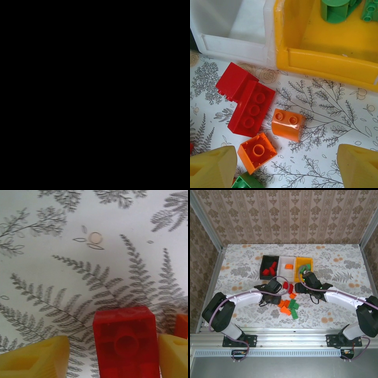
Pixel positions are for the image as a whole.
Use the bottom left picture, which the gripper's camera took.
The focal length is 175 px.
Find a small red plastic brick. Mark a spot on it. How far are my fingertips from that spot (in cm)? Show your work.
Where the fingertips would meet: pixel (113, 342), depth ≈ 9.4 cm
Small red plastic brick: pixel (126, 343), depth ≈ 9.0 cm
Forward = object depth − fingertip depth = 9.0 − 9.4 = -0.4 cm
Right of the fingertips ≈ 0.7 cm
Down from the fingertips ≈ -0.1 cm
Straight-line distance = √(forward² + right² + down²) = √((-0.4)² + 0.7² + (-0.1)²) = 0.8 cm
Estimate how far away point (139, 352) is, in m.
0.090
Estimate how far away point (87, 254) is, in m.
0.108
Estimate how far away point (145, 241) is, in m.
0.108
